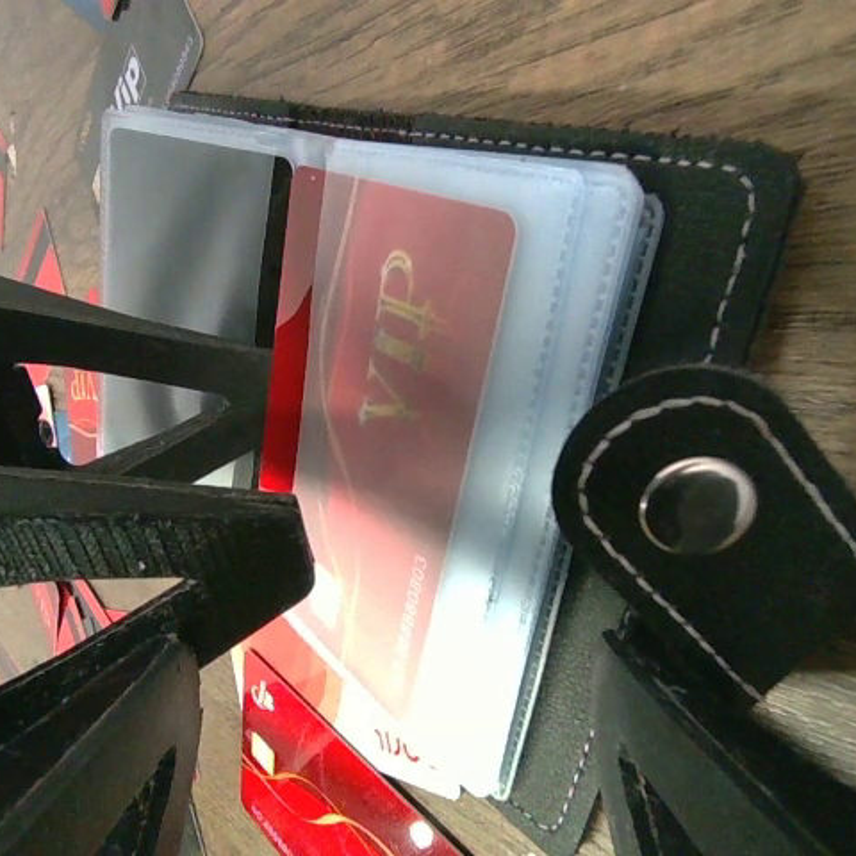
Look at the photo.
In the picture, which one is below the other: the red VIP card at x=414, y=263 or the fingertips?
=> In the picture, the fingertips are below the red VIP card at x=414, y=263.
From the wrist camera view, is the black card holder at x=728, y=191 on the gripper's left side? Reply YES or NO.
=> NO.
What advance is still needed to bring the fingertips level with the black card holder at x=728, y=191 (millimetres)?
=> 8 mm from the fingertips.
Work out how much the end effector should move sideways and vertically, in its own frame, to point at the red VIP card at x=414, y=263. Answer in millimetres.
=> Go 2 mm right and 50 mm up.
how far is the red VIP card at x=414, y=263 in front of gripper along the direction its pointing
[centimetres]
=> Still 3.2 cm.
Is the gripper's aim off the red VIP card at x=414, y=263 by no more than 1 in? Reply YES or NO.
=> NO.
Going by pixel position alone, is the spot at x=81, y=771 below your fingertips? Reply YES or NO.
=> YES.
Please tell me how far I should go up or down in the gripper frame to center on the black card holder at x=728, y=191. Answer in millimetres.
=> The gripper should go 63 mm up.
